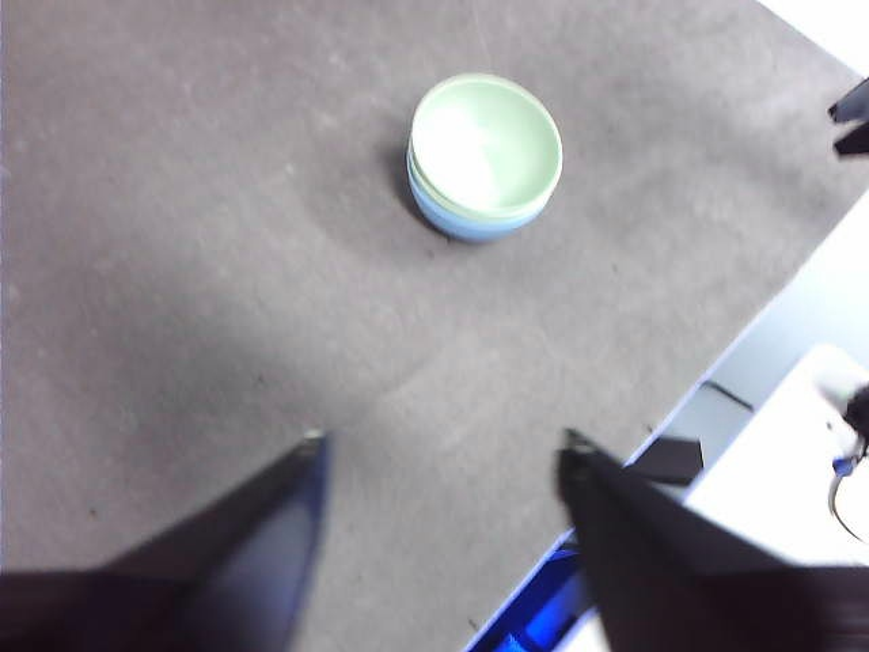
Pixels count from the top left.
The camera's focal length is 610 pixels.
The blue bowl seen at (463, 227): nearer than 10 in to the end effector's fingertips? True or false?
False
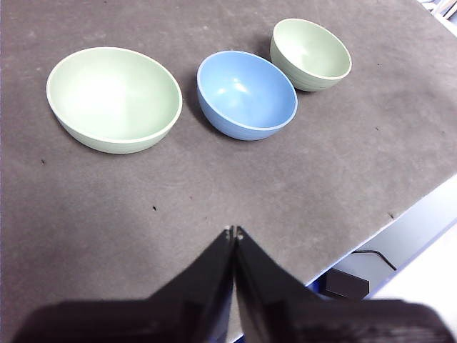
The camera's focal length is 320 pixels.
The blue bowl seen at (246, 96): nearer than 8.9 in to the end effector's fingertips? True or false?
False
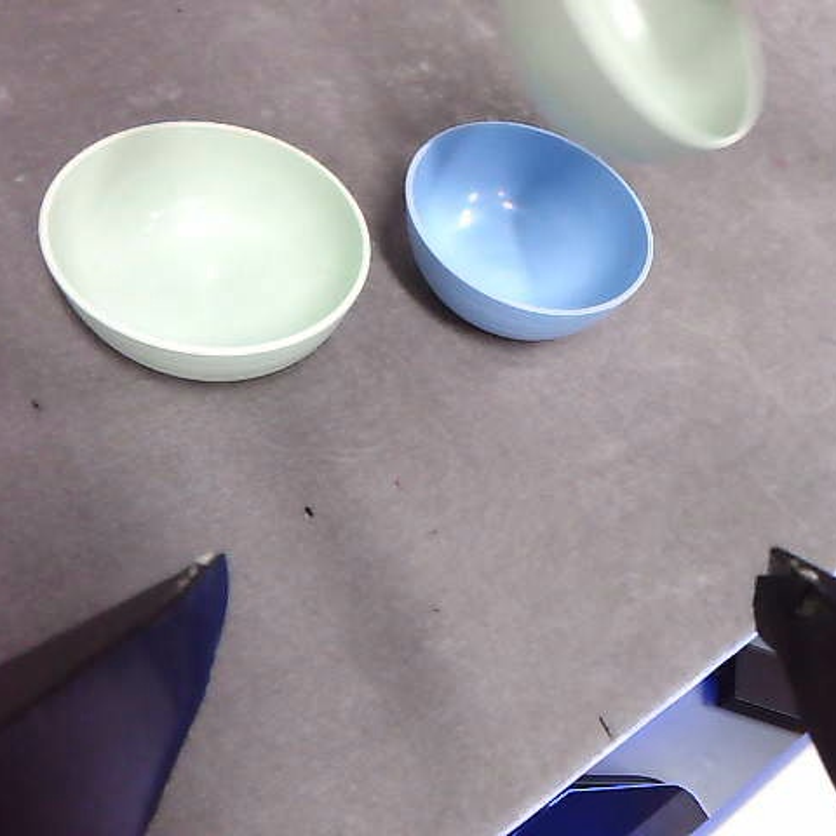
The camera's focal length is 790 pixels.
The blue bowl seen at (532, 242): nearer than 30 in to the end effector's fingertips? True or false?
True
